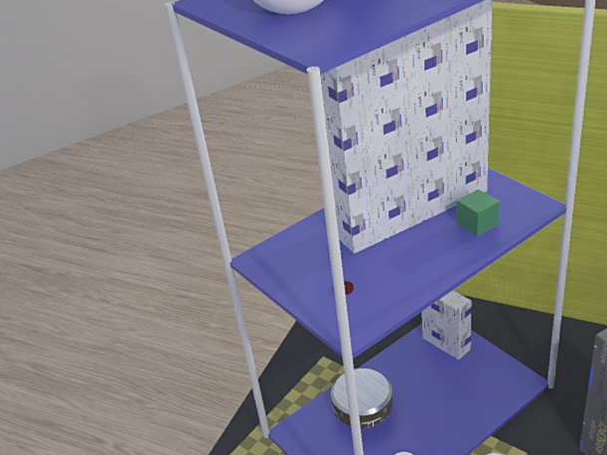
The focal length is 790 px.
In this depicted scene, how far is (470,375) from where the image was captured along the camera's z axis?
1130 millimetres

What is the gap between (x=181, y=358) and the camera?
247.6 cm

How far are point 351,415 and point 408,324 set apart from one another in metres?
0.44

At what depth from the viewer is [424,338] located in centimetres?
119.6

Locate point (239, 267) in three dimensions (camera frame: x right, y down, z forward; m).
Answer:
(-0.072, 0.046, 0.900)

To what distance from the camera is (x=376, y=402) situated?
3.498ft

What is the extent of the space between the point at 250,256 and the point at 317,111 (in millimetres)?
342

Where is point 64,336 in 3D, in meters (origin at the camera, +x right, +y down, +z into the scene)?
(-0.785, 0.357, 2.623)

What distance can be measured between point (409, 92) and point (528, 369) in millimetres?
507

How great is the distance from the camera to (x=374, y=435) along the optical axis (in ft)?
3.50

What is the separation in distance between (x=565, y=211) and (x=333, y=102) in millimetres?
325

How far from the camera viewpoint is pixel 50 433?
229.6cm

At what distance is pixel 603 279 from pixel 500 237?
23.76 inches

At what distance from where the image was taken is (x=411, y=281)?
0.84m

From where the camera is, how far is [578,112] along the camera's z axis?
33.09 inches

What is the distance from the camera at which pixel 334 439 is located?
3.508 feet

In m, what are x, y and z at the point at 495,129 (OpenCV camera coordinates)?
(0.322, -0.164, 1.313)
